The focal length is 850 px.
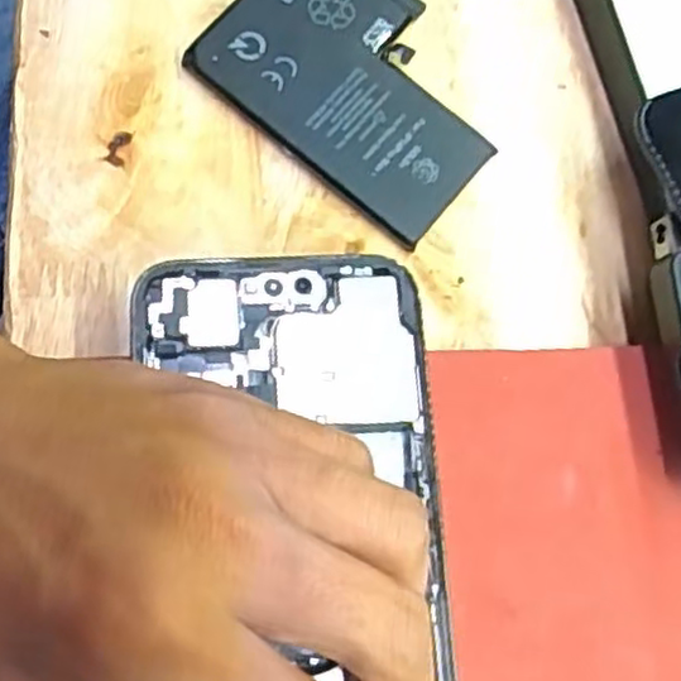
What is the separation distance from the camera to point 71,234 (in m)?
0.24

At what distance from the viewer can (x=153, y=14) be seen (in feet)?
0.85

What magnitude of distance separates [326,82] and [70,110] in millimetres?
77

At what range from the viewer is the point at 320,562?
16.6 centimetres

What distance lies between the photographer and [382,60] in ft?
0.87

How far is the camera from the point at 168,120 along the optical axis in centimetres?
25.2

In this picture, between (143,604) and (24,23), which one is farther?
(24,23)

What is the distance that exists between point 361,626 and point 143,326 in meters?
0.10

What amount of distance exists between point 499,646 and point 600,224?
127mm

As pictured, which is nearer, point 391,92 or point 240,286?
point 240,286

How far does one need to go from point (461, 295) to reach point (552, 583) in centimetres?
8.3

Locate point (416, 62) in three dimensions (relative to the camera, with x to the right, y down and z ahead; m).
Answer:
(0.021, -0.085, 0.268)

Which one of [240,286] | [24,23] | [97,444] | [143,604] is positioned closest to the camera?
[143,604]

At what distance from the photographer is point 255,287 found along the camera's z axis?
22.8 cm

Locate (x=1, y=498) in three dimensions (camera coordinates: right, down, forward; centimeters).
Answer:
(-6.7, 3.1, 15.8)

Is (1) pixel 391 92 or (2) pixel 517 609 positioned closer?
(2) pixel 517 609

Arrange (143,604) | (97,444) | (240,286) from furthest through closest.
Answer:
(240,286)
(97,444)
(143,604)

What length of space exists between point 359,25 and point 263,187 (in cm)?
5.9

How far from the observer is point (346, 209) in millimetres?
256

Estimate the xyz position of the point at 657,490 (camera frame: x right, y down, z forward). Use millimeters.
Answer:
(83, 41, 242)

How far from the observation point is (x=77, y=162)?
0.802 feet

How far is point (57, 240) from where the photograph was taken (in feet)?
0.78

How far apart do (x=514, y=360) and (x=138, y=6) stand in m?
0.16
